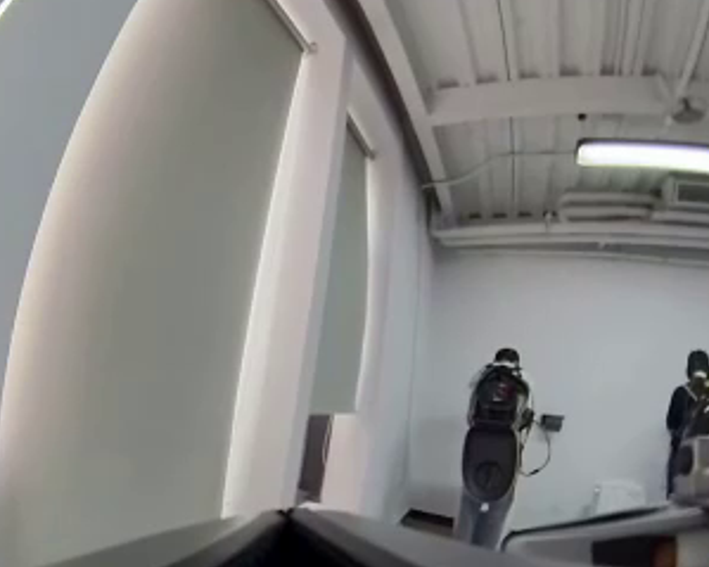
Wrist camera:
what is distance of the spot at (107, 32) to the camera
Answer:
51.2 centimeters
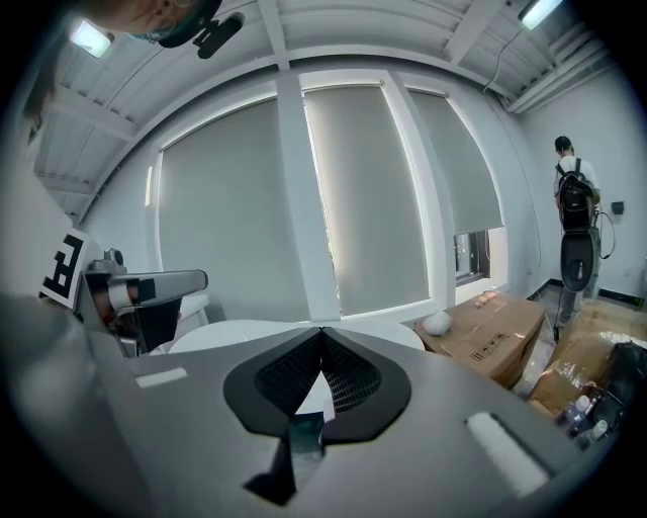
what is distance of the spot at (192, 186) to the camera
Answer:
107.8 centimeters
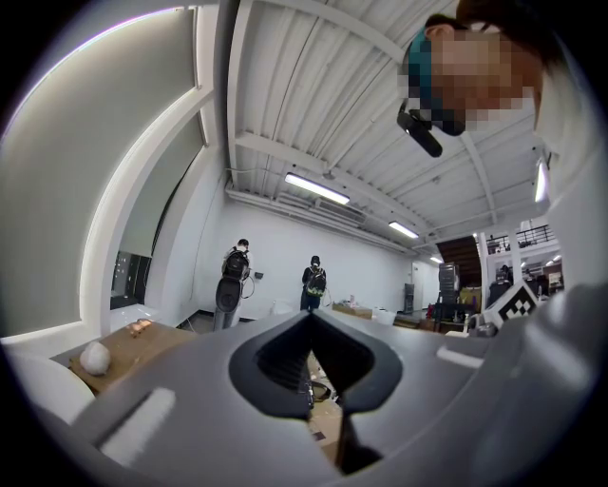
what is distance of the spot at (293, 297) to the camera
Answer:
286.2 centimeters
